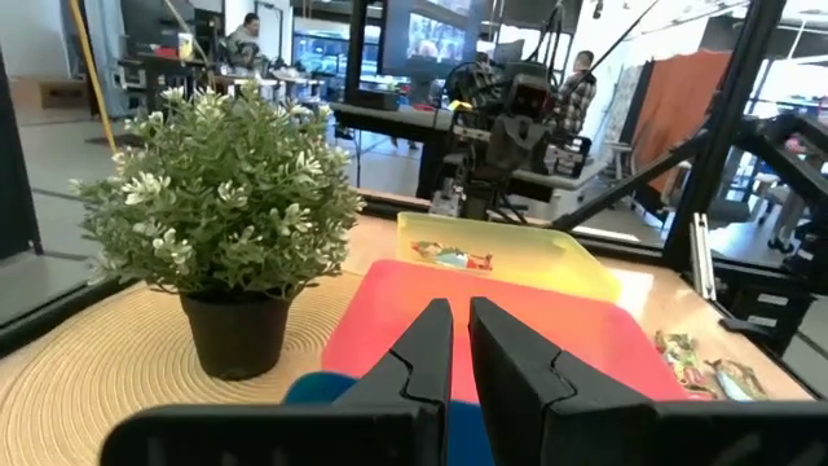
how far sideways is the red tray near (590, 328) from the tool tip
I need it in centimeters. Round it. 15 centimeters right.
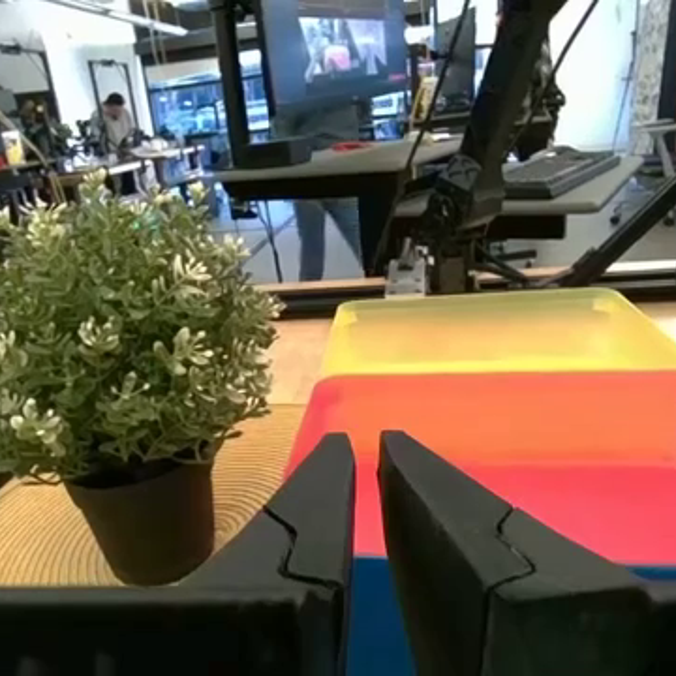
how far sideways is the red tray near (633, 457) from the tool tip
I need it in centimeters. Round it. 21 centimeters right.
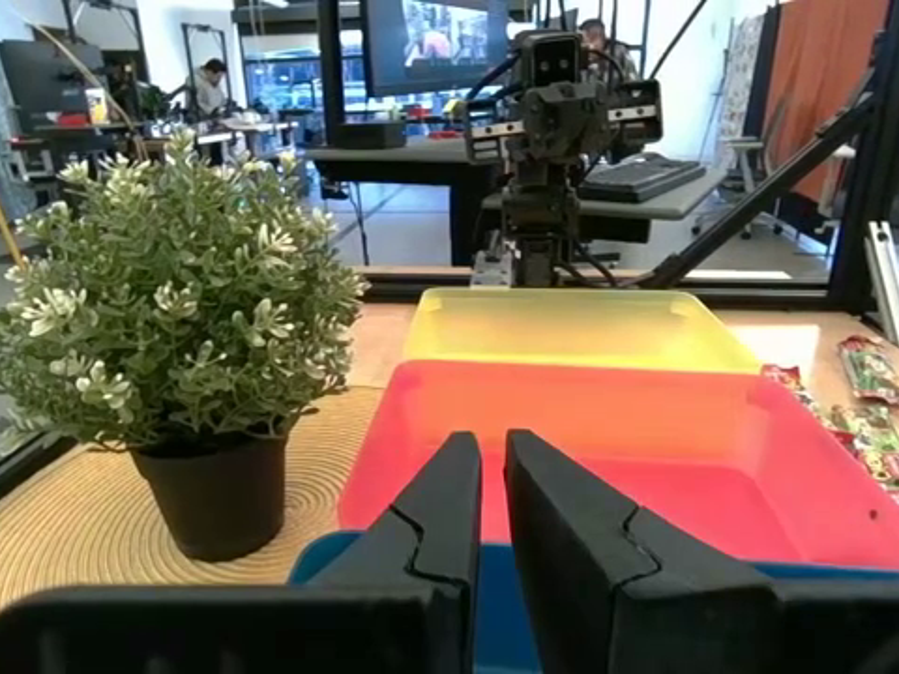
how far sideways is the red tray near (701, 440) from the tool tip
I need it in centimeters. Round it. 17 centimeters right.
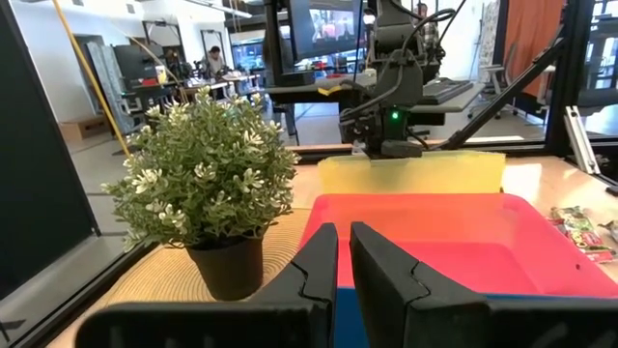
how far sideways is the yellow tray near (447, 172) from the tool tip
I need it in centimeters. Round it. 18 centimeters right.
